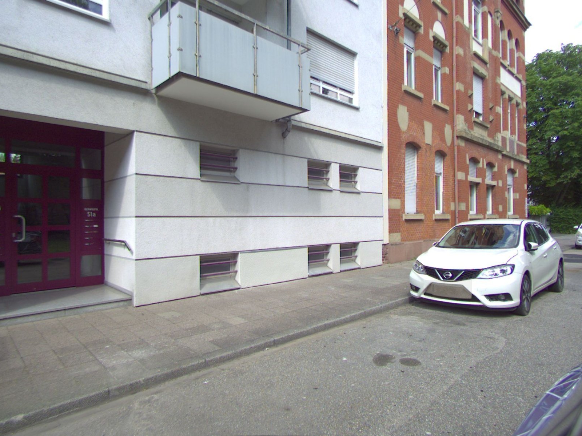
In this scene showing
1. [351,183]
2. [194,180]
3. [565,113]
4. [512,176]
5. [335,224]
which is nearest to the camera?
[194,180]

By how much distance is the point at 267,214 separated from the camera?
7.84 m

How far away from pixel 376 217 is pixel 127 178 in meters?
7.23

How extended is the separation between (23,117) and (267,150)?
443 cm

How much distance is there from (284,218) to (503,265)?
422cm

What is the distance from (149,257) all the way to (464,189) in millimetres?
13175

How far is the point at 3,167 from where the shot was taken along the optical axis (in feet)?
18.8

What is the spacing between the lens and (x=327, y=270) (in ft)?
30.3

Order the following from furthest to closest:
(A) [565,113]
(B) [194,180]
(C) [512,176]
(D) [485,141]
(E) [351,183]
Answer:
(A) [565,113] > (C) [512,176] > (D) [485,141] > (E) [351,183] > (B) [194,180]

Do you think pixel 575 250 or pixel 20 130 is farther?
pixel 575 250

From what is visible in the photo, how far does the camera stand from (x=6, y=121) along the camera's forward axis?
5.76 metres

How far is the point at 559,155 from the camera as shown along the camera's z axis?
34141 millimetres

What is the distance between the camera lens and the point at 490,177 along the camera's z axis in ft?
58.7

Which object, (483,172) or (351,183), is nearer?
(351,183)

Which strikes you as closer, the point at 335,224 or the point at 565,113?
the point at 335,224

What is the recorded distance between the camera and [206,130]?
6.75m

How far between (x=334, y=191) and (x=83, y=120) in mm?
6060

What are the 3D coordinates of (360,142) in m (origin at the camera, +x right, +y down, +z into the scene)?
(1.95, -2.06, 10.37)

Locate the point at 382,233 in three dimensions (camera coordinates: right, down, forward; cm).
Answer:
(274, 44, 1111)

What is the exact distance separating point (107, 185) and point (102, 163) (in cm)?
45

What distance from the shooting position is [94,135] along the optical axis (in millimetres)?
6727

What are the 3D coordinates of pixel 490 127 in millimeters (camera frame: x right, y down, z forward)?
(9314, -4100, 17550)

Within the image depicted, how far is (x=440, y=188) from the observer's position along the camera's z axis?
14851 mm
